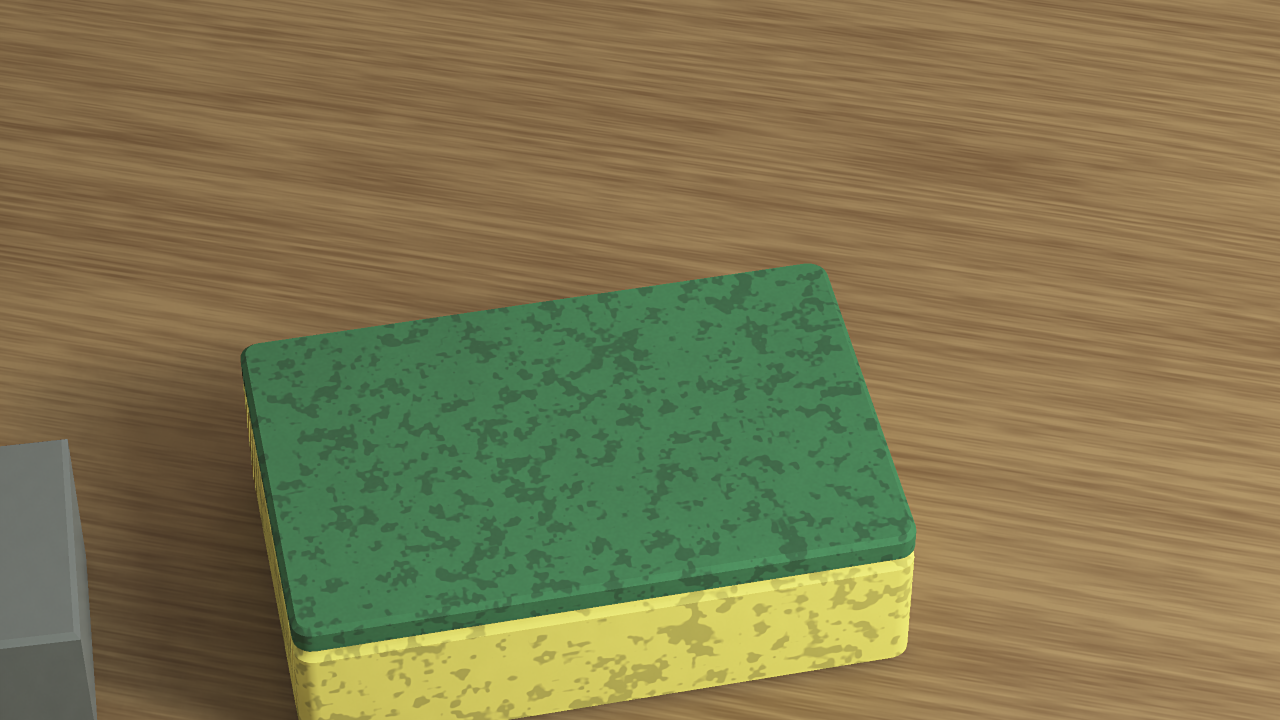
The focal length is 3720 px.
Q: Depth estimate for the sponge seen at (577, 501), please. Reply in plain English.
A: 657 millimeters from the camera.
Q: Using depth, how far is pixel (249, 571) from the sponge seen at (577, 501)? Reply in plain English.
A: That's roughly 71 millimeters.
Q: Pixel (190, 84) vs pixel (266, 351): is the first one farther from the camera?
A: Yes
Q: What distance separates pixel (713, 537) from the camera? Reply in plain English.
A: The depth is 651 millimeters.
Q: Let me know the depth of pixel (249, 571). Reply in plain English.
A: Close to 690 millimeters.
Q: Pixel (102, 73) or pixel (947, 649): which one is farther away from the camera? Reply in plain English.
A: My answer is pixel (102, 73).
